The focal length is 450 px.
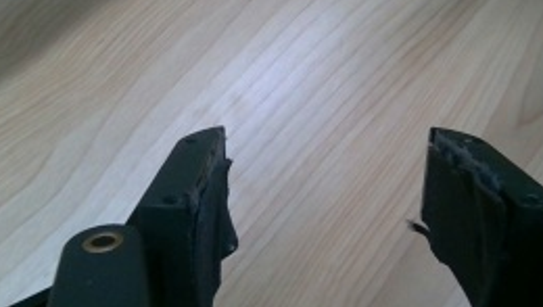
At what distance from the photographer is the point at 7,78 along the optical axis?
0.552ft

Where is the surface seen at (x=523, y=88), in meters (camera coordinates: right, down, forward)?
(0.111, -0.029, 0.197)

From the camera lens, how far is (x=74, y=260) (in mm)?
68

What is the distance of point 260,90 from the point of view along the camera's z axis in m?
0.180

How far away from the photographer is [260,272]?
0.155 meters

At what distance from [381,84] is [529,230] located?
123 mm

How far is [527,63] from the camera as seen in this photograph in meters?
0.203

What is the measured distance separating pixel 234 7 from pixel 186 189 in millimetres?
131

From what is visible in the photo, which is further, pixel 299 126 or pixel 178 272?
pixel 299 126

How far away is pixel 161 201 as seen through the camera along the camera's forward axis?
7.7cm

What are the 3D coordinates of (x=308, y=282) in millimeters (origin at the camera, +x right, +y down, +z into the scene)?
(13, 45, 156)

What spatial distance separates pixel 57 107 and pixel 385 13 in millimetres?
141

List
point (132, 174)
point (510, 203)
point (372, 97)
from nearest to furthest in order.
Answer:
point (510, 203) → point (132, 174) → point (372, 97)

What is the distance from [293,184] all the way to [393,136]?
0.152 ft

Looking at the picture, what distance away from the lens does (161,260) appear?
0.077 meters

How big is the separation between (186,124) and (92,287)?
0.113m

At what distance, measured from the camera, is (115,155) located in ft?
0.535

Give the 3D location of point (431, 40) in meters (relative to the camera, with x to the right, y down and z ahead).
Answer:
(0.071, -0.050, 0.200)

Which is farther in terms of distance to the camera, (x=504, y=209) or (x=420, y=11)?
(x=420, y=11)

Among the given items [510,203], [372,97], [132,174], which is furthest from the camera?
[372,97]

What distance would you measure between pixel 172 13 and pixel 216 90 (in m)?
0.040

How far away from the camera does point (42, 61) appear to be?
17.3 centimetres

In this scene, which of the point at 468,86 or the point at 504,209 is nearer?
the point at 504,209
